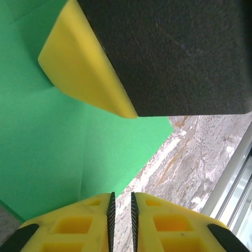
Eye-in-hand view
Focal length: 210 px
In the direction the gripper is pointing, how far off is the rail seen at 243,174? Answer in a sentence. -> Depth-wise, along the approach, the rail seen at 243,174 lies in front of the fingers by 11.4 centimeters.
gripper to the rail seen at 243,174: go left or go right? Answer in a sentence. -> In this image, the rail seen at 243,174 sits on the gripper's right.
